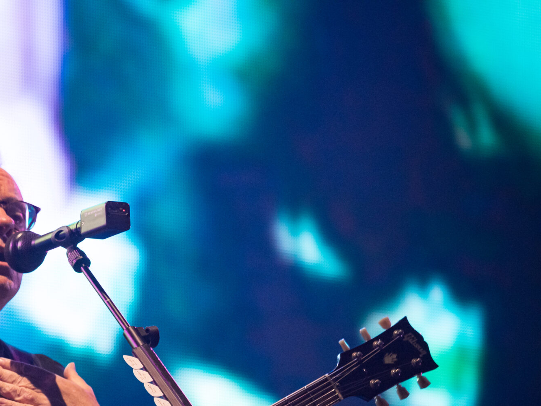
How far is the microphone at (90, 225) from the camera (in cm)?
409.0
